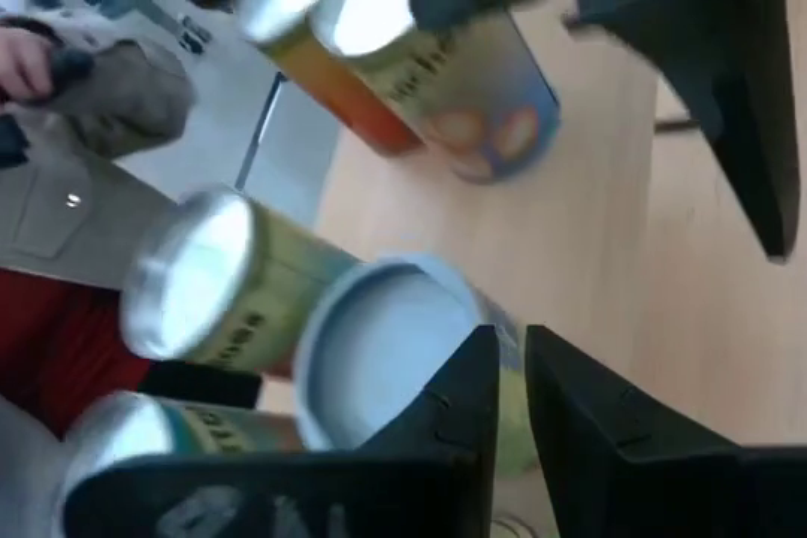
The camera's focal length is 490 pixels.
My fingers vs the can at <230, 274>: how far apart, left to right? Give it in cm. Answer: left by 8.9 cm
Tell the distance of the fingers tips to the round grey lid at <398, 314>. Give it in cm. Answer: 4.3 cm
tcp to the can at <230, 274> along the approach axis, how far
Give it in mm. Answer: 51 mm
